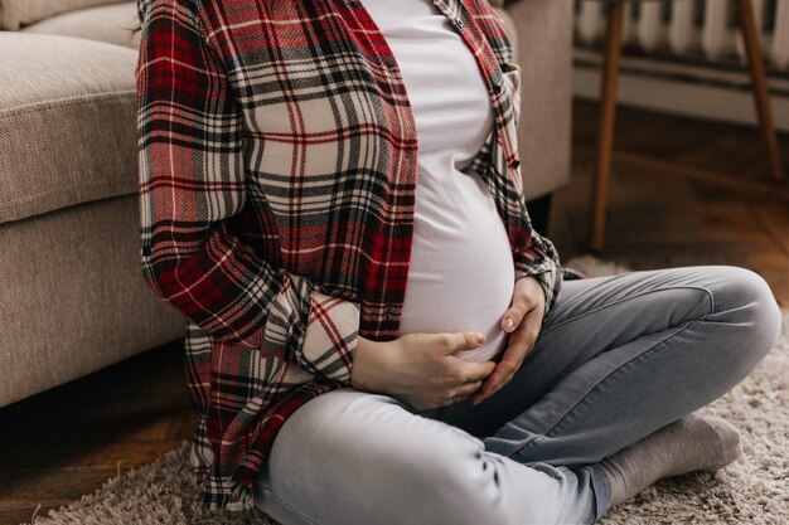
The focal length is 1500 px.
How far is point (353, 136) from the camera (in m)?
1.573
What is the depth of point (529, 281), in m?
1.733
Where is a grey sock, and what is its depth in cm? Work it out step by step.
Position in the image: (672, 455)
Opposite edges: (608, 477), (736, 431)
Apparent size = sqrt((736 - 608)**2 + (477 - 431)**2) = 136 px
Actual size ~ 16.0 cm
Distance from the camera = focal length * actual size / apparent size = 1500 * 16.0 / 136 = 176.5 cm
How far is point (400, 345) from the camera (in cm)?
158.5
